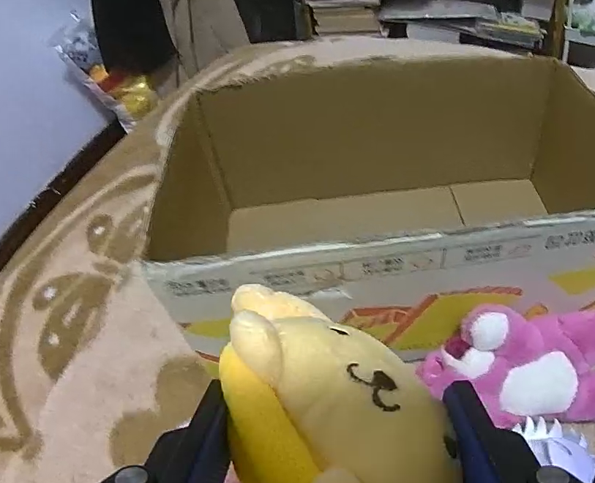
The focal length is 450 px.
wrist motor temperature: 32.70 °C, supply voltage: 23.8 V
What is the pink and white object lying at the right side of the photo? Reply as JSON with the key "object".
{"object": "plush toy"}
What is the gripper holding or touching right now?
A yellow bear plush
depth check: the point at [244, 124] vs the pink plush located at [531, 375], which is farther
the point at [244, 124]
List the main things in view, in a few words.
Cardboard box, plush toys, patterned bedspread, gripper, plastic bag
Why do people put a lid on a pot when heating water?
A lid keeps heat and steam in, so the water boils sooner.
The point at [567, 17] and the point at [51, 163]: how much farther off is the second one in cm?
26.2 centimetres
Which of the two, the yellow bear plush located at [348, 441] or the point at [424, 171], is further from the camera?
the point at [424, 171]
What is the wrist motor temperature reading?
The wrist motor temperature is 32.70 °C.
